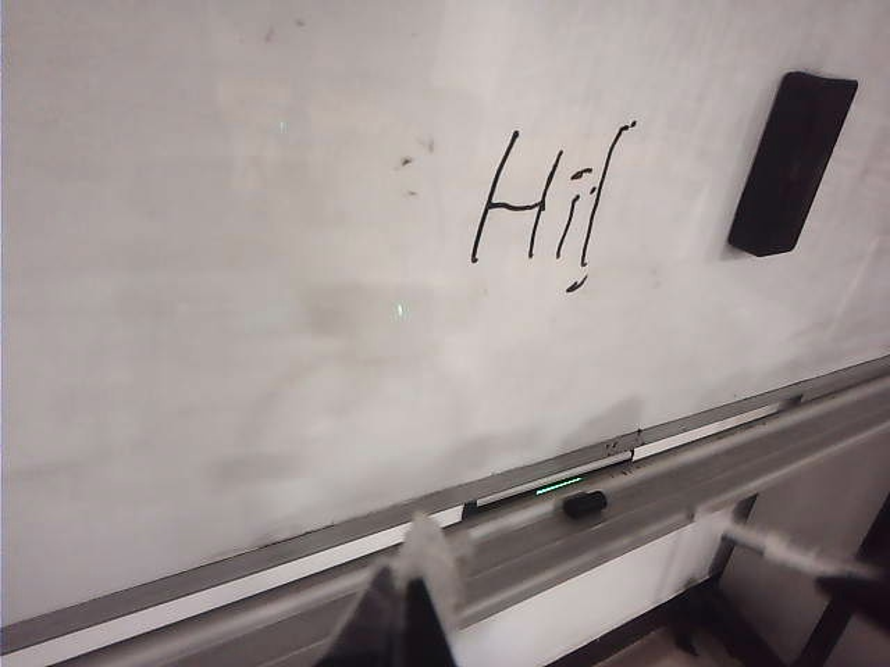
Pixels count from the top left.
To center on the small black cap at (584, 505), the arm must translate right.
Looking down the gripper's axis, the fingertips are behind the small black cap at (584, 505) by 31.0 centimeters.
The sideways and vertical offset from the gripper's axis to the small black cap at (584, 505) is 10.8 centimeters to the right and 28.2 centimeters down.
